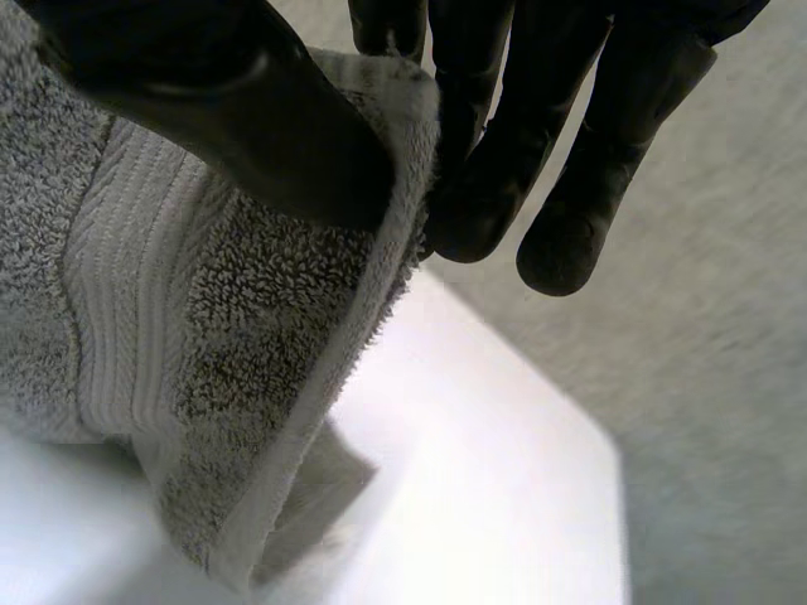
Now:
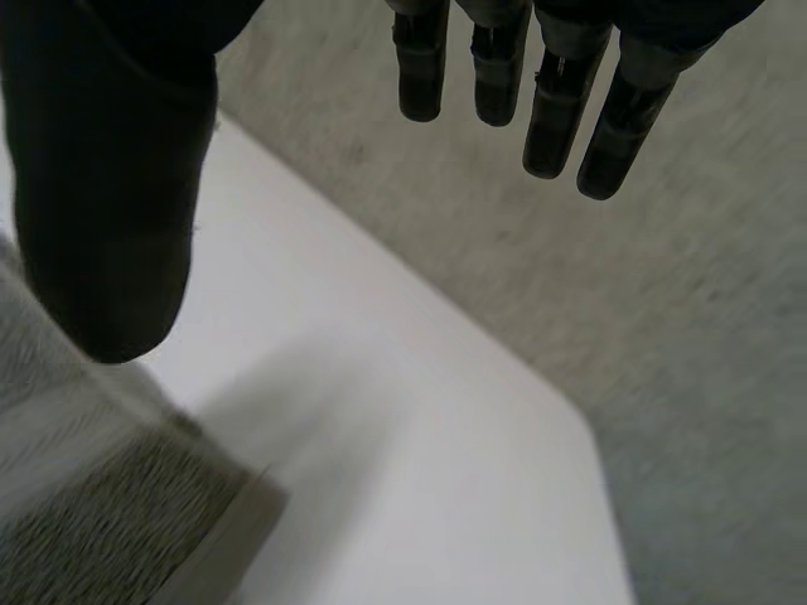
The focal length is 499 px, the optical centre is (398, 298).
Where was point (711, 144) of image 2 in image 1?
[727, 220]
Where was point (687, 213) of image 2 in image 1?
[706, 275]
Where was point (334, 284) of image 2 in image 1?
[411, 324]
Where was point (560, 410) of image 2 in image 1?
[591, 433]
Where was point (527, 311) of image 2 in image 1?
[567, 349]
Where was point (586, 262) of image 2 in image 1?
[619, 311]
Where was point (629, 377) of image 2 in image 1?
[655, 410]
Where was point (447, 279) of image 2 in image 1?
[500, 318]
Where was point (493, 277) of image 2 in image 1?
[539, 319]
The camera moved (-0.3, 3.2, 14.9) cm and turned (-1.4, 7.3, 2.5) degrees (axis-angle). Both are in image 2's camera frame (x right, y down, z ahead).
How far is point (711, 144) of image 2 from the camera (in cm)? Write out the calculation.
Same point in image 1: (727, 220)
Lens distortion: small
Corrected for the turn = (727, 220) rotated by (1.4, -7.3, -2.5) degrees = (640, 201)
Disparity in x = 640 - 711 = -71 px
Pixels from centre = 640 - 398 = 242 px
Depth = (focal length * move right - pixels from centre * move ahead) / disparity = (499 * (-0.3) - 242 * 14.9) / (-71) = (-149.7 - 3605.8) / (-71) = -3755.5 / (-71) = 52.9 cm
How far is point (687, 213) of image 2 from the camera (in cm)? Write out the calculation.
Same point in image 1: (706, 275)
Lens distortion: small
Corrected for the turn = (706, 275) rotated by (1.4, -7.3, -2.5) degrees = (623, 253)
Disparity in x = 623 - 687 = -64 px
Pixels from centre = 623 - 398 = 225 px
Depth = (focal length * move right - pixels from centre * move ahead) / disparity = (499 * (-0.3) - 225 * 14.9) / (-64) = (-149.7 - 3352.5) / (-64) = -3502.2 / (-64) = 54.7 cm
